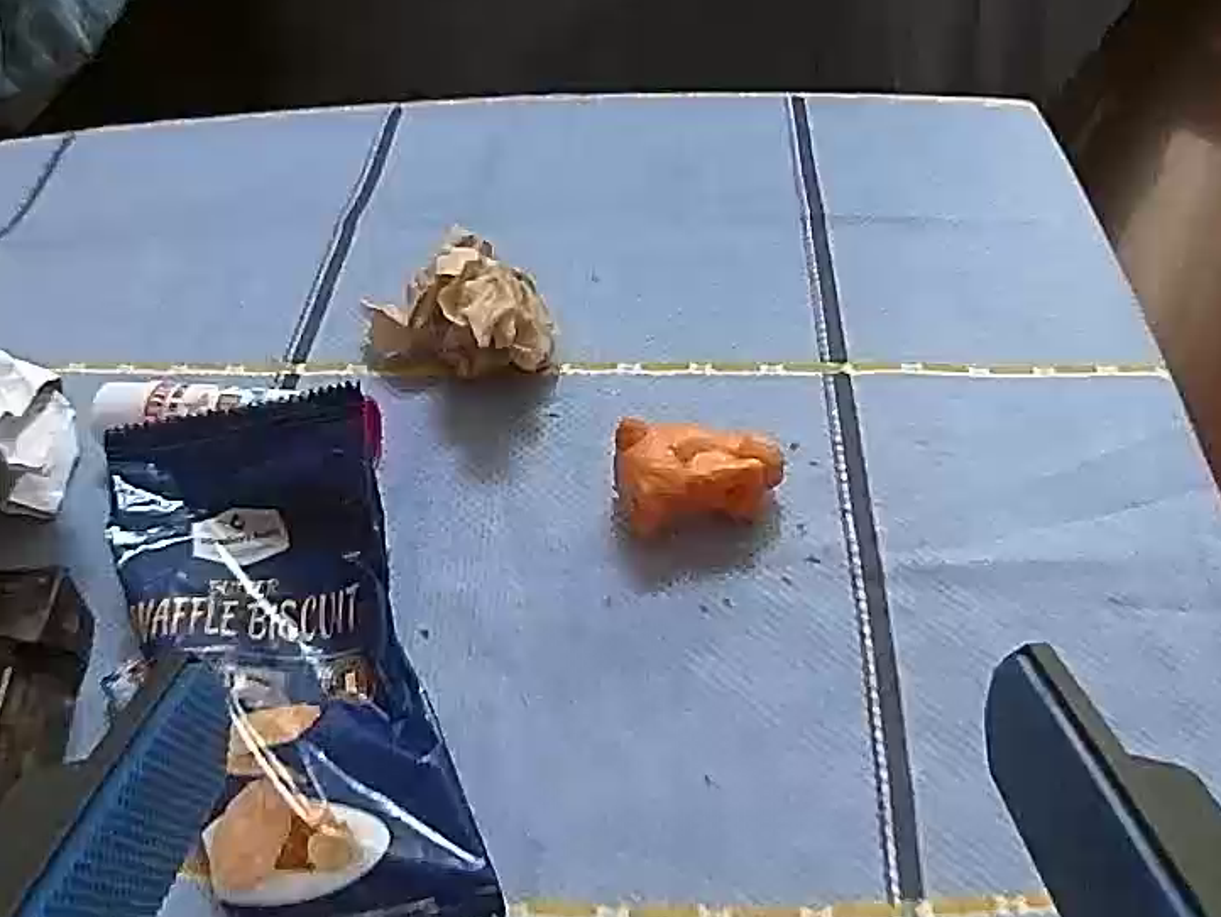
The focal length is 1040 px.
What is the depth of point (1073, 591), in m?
0.236
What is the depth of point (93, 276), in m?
0.356
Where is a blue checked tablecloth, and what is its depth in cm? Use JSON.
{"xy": [704, 735], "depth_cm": 21.9}
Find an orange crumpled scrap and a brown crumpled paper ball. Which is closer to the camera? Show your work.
Orange crumpled scrap: at (695, 474), depth ≈ 24.3 cm
Brown crumpled paper ball: at (470, 308), depth ≈ 27.6 cm
Comparison: 24.3 < 27.6
Closer: orange crumpled scrap
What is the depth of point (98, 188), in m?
0.400
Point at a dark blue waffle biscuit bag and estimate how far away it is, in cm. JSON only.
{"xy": [288, 652], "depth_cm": 22.1}
